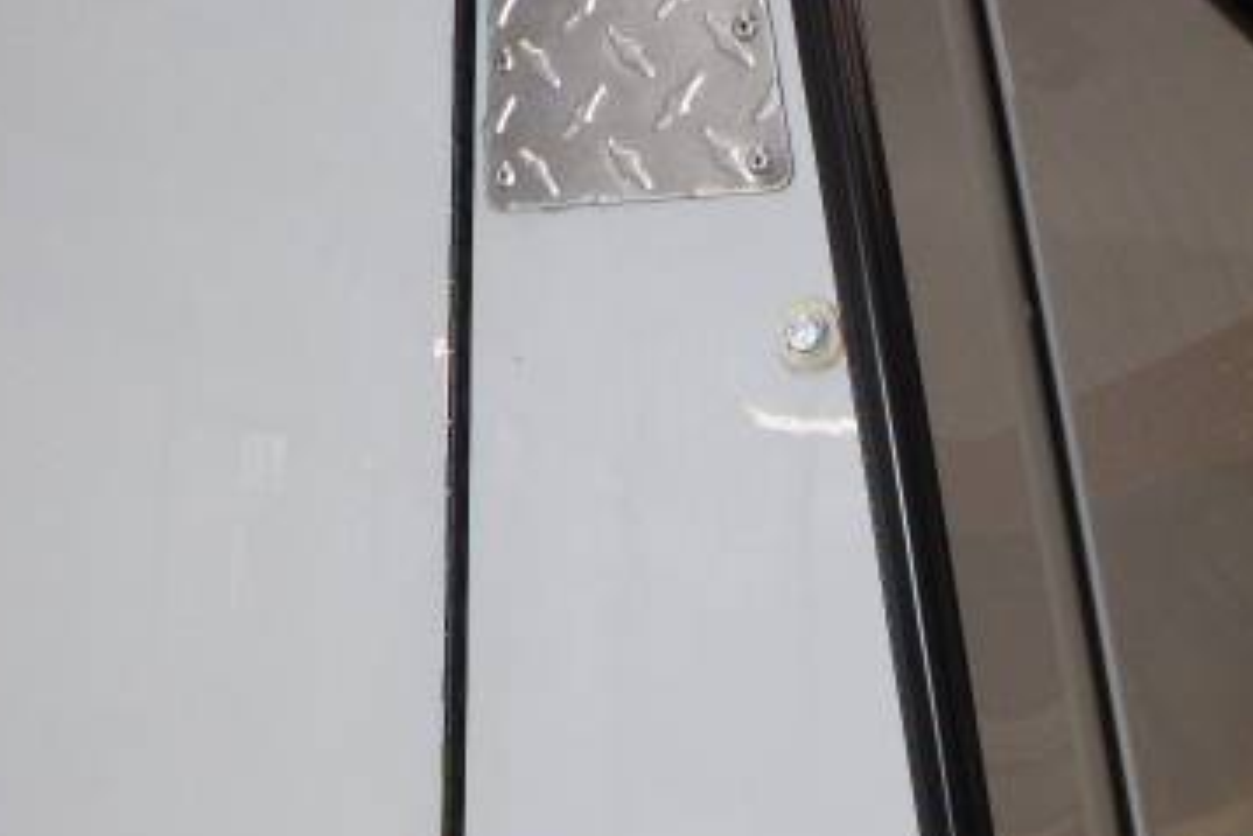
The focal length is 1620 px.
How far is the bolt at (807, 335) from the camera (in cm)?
51.7
